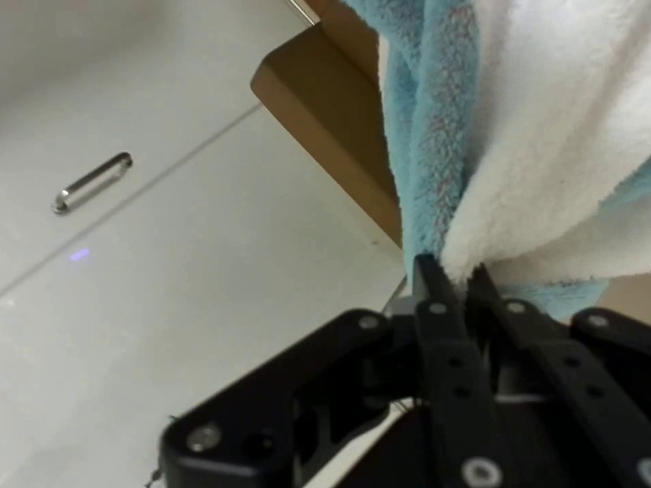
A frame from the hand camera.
Pixel 224,54 is how far from the camera in m? No need to be exact.

Close to 1.9m.

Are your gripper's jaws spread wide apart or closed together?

The gripper's jaws are closed together, pinching some soft fabric.

Identify whichever of pixel 520,288 and pixel 76,65 lies farther from the camera.

My answer is pixel 76,65.

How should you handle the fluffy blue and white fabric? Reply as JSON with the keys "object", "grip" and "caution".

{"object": "fluffy blue and white fabric", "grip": "pinch a thick fold firmly, since the material is soft and won't be crushed", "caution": "move slowly and keep loose parts from snagging on nearby edges"}

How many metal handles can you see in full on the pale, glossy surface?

There is one metal handle fully in view.

Compute the depth of pixel 372,266 in camera coordinates. Report lengths in m. No need to be exact.

Depth: 1.8m.

